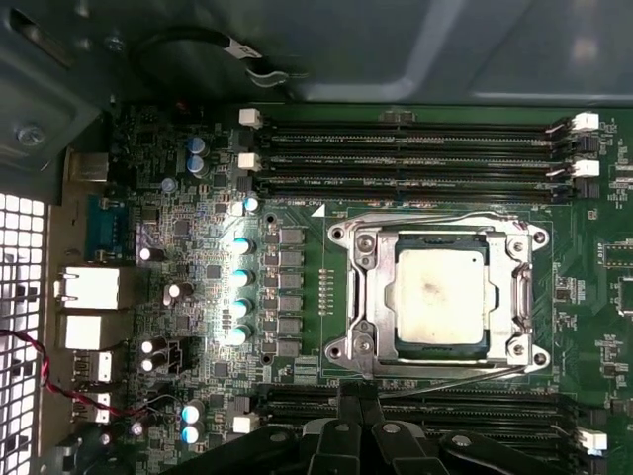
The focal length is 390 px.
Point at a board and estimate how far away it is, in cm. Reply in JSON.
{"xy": [199, 297], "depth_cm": 18.7}
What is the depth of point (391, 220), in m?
0.18
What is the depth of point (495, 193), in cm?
18.2
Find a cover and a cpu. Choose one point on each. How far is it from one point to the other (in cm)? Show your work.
Cover: at (519, 297), depth ≈ 17.5 cm
Cpu: at (440, 301), depth ≈ 17.5 cm
Offset across the image ≈ 3.6 cm
Depth offset = 17.5 - 17.5 = 0.0 cm
Total distance = √(offset across the image² + depth offset²) = √(3.6² + 0.0²) = 3.6 cm
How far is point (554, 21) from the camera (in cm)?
12.6
